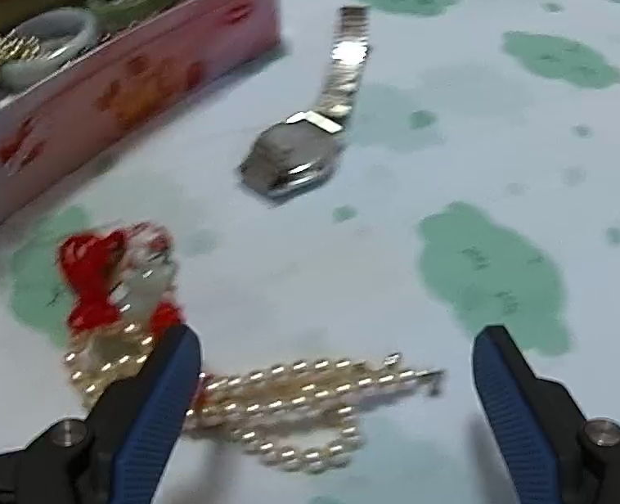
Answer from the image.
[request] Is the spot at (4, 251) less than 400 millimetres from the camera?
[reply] Yes
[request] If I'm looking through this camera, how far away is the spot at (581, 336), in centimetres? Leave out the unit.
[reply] 14.6
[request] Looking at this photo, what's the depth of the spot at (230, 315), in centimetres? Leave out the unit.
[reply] 16.6
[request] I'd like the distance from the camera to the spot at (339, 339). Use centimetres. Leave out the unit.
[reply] 15.8
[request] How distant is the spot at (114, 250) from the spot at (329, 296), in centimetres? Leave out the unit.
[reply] 8.3
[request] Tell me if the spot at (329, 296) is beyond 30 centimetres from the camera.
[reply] No
